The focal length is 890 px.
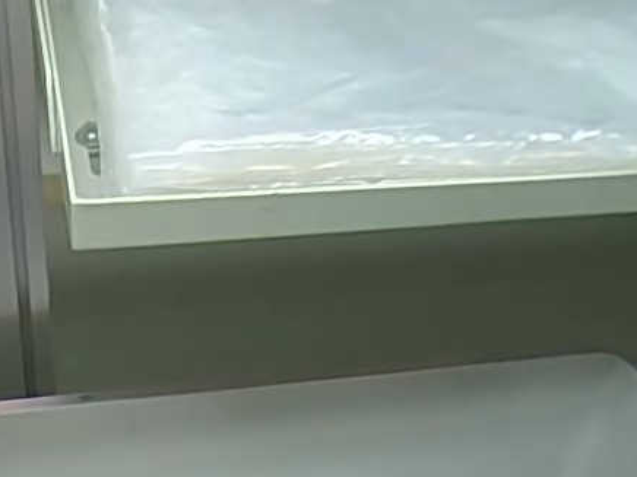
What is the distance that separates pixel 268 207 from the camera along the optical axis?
0.42m

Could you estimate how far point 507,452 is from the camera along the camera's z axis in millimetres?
891

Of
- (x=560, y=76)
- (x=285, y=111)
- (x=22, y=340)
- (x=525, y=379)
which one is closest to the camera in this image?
(x=285, y=111)

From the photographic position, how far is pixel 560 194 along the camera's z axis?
52.2cm

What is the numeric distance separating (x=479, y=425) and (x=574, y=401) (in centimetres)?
9.4

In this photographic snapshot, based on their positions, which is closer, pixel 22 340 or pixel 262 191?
pixel 262 191

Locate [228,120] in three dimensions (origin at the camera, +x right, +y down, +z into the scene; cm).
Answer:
(-3.9, -5.1, 38.4)

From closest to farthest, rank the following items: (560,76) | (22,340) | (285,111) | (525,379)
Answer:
(285,111) < (560,76) < (22,340) < (525,379)

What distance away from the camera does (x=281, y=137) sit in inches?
15.01

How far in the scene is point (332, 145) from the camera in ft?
1.29

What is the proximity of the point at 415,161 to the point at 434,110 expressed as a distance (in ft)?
0.08

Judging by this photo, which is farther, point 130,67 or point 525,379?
point 525,379

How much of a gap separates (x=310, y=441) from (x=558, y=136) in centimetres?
53.2

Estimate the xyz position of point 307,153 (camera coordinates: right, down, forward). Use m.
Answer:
(-0.006, -0.037, 0.392)

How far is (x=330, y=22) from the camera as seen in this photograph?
1.659 feet

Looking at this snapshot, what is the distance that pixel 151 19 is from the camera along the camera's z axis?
0.45m

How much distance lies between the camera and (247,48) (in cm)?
44.1

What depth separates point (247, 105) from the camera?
395mm

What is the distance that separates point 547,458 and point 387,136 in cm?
58.0

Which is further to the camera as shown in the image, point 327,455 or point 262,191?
point 327,455

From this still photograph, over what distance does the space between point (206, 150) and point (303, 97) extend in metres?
0.06

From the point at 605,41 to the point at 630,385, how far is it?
367 mm

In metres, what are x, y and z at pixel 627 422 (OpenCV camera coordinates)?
(0.271, 0.163, 0.811)
